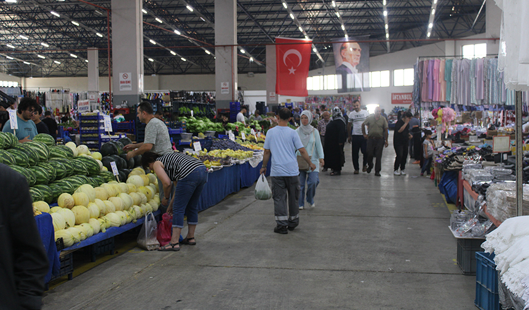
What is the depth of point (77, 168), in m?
4.89
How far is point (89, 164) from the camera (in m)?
5.08
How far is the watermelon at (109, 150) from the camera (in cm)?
596.9
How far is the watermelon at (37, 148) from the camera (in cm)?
449.2
